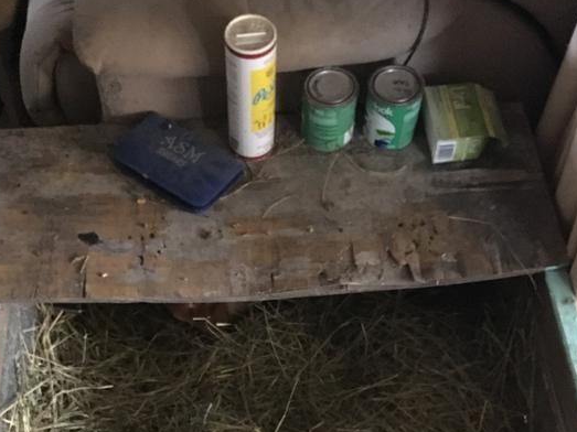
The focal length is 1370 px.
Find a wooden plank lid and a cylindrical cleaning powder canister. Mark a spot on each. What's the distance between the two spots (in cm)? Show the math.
Wooden plank lid: pixel (259, 224), depth ≈ 185.5 cm
Cylindrical cleaning powder canister: pixel (250, 84), depth ≈ 178.6 cm
Gap across the image ≈ 17.6 cm
Depth gap = 185.5 − 178.6 = 6.9 cm
Straight-line distance = √(gap across the image² + depth gap²) = √(17.6² + 6.9²) = 18.9 cm
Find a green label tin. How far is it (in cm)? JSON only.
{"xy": [329, 108], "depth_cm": 183.7}
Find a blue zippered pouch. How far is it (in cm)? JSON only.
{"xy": [177, 162], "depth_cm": 188.5}
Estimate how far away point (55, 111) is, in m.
2.088
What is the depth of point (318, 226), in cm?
185.0
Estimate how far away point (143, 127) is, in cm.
192.1
